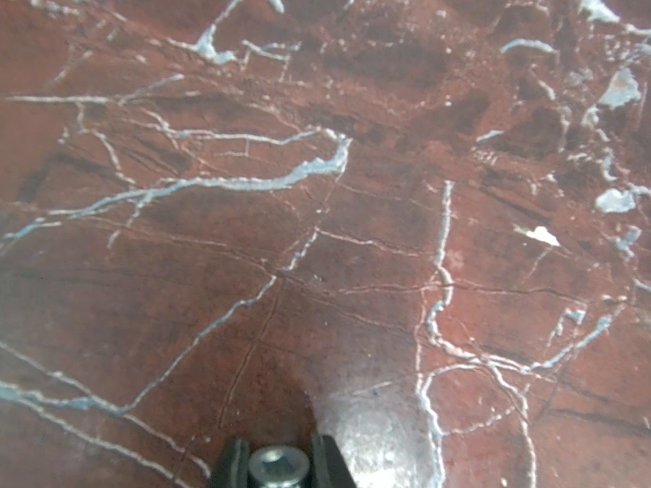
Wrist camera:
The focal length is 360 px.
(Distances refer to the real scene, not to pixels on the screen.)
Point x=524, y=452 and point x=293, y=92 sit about 12.0 cm from each other.
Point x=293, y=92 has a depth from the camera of 9.9 cm.
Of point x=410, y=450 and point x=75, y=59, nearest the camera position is point x=75, y=59.
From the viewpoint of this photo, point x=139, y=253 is 8.9 cm away.
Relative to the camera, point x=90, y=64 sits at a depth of 8.6 cm.
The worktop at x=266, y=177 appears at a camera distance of 9.7 cm.
